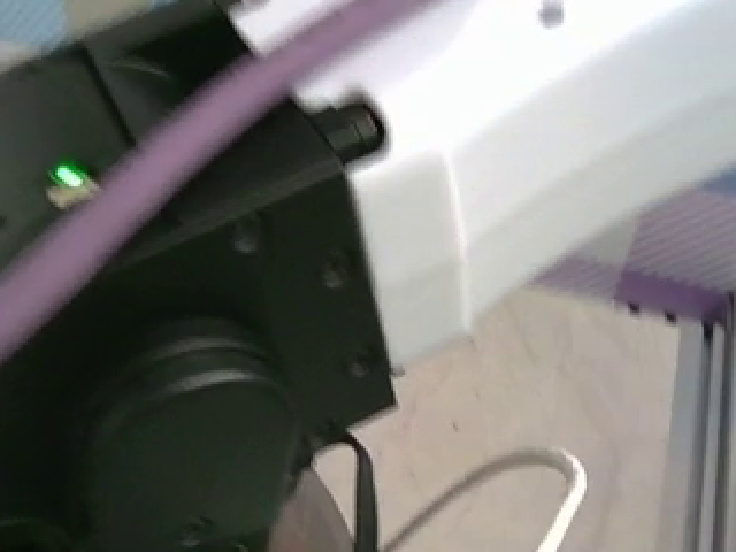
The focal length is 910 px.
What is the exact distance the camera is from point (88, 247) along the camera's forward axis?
0.393 ft

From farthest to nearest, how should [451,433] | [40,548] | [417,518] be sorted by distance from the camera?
1. [451,433]
2. [417,518]
3. [40,548]

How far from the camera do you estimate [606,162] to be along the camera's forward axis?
162mm

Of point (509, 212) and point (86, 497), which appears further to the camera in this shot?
point (509, 212)

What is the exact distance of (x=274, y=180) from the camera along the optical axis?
130 mm

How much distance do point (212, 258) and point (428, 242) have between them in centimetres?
3.7

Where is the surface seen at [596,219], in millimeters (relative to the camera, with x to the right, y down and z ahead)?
(42, -10, 169)

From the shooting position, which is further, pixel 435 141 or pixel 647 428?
pixel 647 428

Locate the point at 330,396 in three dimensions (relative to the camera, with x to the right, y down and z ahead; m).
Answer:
(-0.007, 0.021, 0.154)

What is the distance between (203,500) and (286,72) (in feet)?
0.222

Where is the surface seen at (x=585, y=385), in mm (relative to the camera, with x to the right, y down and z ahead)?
(157, 80, 660)

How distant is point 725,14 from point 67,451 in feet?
0.423

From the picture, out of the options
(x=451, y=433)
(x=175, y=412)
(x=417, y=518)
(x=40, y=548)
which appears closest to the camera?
(x=175, y=412)

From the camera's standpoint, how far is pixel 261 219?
0.420 feet

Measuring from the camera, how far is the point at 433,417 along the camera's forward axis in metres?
0.623

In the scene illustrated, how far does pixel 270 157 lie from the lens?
0.438ft

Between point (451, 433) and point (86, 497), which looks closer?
point (86, 497)

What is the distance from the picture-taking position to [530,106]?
147 mm

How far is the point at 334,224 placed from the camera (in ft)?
0.440

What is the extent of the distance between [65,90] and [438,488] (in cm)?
46.5

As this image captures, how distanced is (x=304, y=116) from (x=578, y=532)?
47.6 cm

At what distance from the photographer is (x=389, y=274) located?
0.146 m
